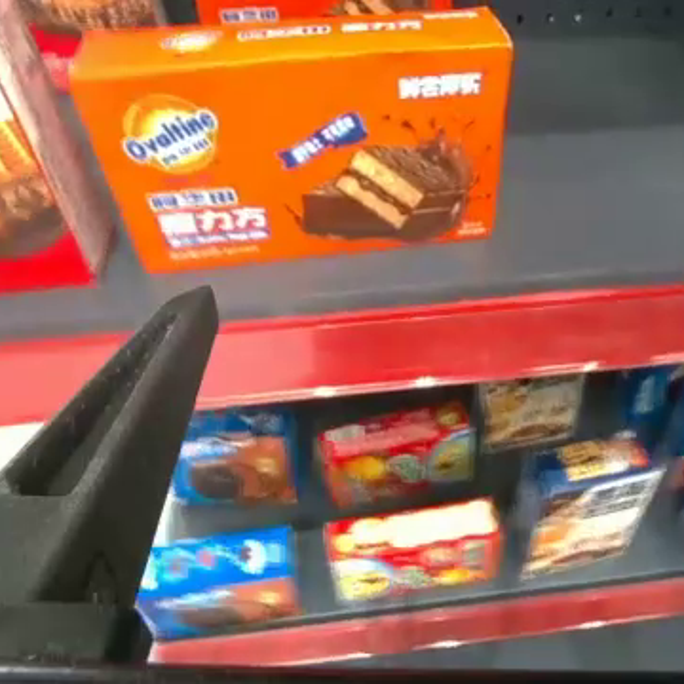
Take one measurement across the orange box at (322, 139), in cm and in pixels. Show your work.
Real size ≈ 16.3 cm
Edge pixels: (98, 154), (502, 128)
Size in pixels = √((502 - 98)² + (154 - 128)²) = 405 px
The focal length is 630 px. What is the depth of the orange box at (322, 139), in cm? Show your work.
Distance = focal length × real size / size in pixels = 630 × 16.3 / 405 = 25.4 cm
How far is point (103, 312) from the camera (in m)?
0.276
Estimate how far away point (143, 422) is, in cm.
9.2
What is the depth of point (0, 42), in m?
0.216
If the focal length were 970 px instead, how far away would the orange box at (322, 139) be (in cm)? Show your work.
Distance = focal length × real size / size in pixels = 970 × 16.3 / 405 = 39.0 cm
